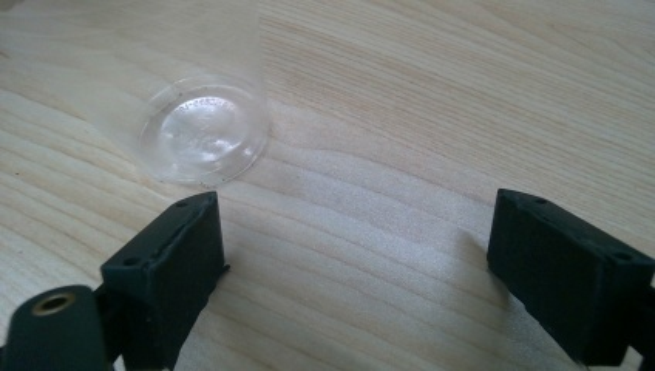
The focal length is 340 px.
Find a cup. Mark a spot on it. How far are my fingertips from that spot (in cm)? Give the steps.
Where the fingertips would meet: at (353, 211), depth ≈ 11.2 cm
Cup: at (142, 65), depth ≈ 14.1 cm
Ahead = object depth - fingertip depth = 14.1 - 11.2 = 2.9 cm
Right of the fingertips ≈ -8.7 cm
Down from the fingertips ≈ -5.9 cm
Distance = √(ahead² + right² + down²) = √(2.9² + (-8.7)² + (-5.9)²) = 10.9 cm
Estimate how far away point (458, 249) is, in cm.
10.4
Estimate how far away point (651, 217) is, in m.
0.110
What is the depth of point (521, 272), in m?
0.079
